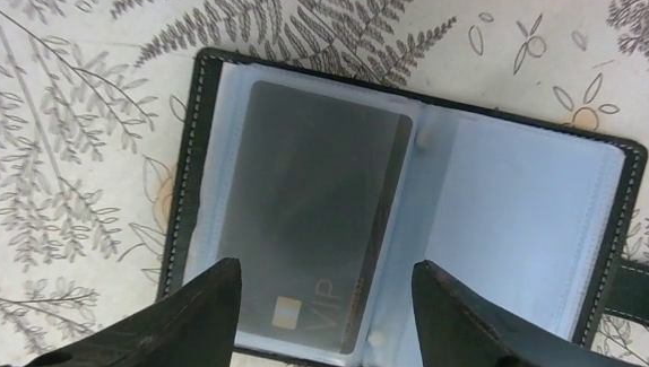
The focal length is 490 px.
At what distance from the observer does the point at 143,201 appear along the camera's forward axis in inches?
6.91

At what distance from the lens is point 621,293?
17.6 cm

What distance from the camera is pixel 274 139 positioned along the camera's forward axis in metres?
0.162

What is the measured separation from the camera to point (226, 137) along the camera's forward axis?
0.525 feet

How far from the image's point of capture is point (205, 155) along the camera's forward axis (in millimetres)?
162

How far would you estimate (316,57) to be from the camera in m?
0.171

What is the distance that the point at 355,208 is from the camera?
6.65 inches

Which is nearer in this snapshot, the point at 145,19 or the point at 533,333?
the point at 533,333

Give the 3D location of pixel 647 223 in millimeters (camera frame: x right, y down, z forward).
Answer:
(117, 14, 175)

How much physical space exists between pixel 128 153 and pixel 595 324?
181 mm

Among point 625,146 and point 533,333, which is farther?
point 625,146

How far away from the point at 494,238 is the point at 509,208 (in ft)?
0.039

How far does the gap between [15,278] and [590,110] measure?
0.216 metres

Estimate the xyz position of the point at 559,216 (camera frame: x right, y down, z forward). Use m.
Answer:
(0.083, 0.012, 0.171)

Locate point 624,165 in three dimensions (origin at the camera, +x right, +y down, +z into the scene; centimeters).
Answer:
(10.4, -0.6, 16.8)

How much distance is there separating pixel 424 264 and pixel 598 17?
4.26 inches

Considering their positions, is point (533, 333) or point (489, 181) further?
point (489, 181)

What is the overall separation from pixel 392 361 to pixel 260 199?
0.248ft

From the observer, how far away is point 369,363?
17.2 cm

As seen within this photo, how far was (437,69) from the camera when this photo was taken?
0.560 feet
